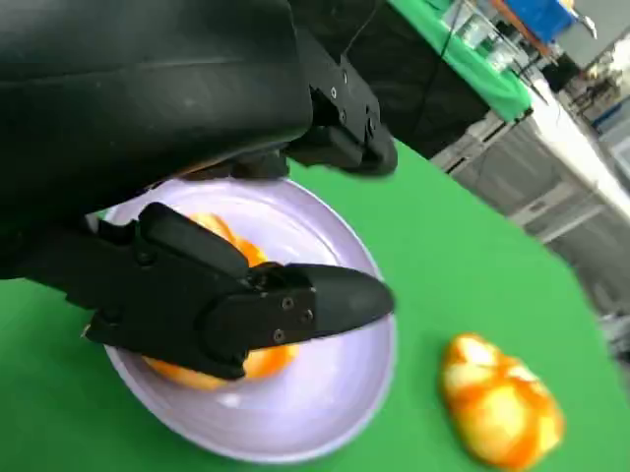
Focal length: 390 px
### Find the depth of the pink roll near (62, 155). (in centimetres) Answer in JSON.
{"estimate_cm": null}

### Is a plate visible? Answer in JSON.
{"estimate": true}

